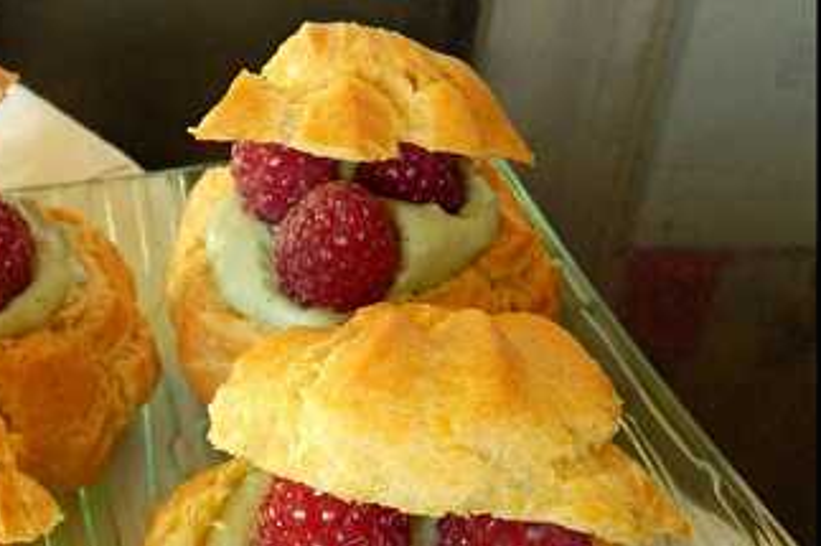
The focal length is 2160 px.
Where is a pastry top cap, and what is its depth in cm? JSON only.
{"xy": [443, 417], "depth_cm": 26.7}
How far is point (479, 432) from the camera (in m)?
0.266
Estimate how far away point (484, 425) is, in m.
0.266
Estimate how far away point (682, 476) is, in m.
0.343
